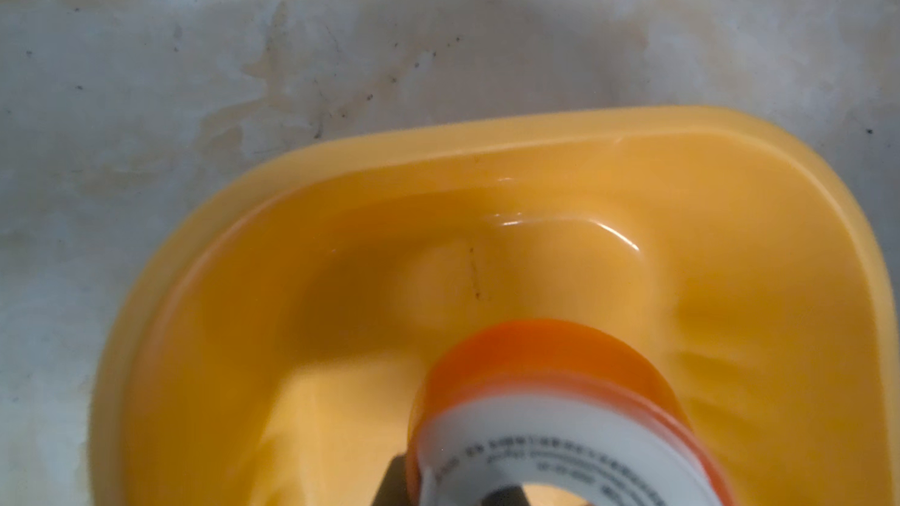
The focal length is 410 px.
Is the sealing tape spool at pixel (x=585, y=446) within a radius of 1 centimeter around the gripper fingertips? (Y/N)
N
